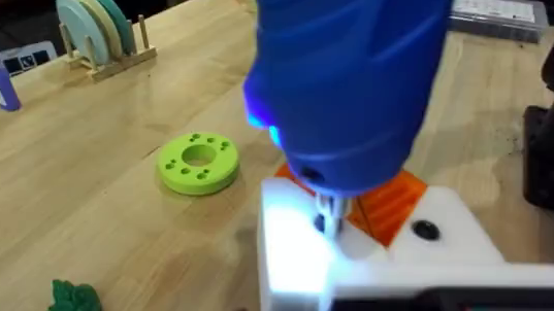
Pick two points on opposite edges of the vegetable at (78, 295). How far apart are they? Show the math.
Real size ≈ 3.2 cm
Edges: (52, 295), (97, 295)
Apparent size = 97 - 52 = 45 px
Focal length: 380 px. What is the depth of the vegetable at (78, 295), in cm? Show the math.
Depth = focal length * real size / apparent size = 380 * 3.2 / 45 = 27.0 cm
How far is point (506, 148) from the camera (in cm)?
45.6
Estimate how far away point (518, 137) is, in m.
0.476
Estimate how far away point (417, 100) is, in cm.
11.0
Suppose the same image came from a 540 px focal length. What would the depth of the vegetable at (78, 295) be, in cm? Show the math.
Depth = focal length * real size / apparent size = 540 * 3.2 / 45 = 38.4 cm
